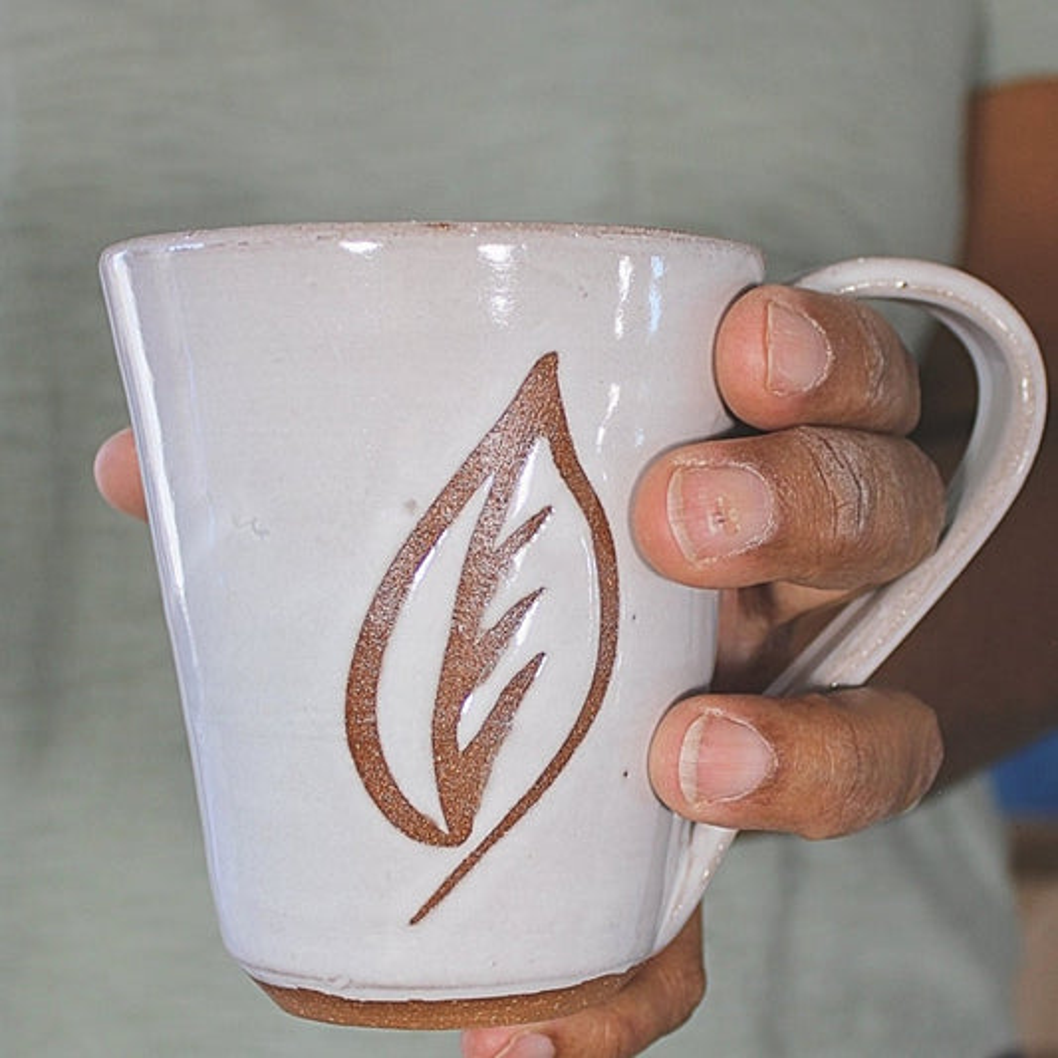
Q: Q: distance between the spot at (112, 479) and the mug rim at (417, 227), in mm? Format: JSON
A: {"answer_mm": 117}
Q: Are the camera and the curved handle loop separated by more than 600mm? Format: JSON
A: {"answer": false}
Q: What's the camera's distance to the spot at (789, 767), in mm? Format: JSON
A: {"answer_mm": 334}
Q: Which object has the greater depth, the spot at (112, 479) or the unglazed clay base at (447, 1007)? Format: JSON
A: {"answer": "spot at (112, 479)"}
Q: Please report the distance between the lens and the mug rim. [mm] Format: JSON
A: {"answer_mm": 293}
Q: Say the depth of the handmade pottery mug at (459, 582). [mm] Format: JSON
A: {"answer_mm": 303}
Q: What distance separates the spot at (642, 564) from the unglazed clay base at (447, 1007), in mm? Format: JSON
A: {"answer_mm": 63}
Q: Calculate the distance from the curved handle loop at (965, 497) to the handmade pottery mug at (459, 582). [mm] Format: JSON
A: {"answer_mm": 84}
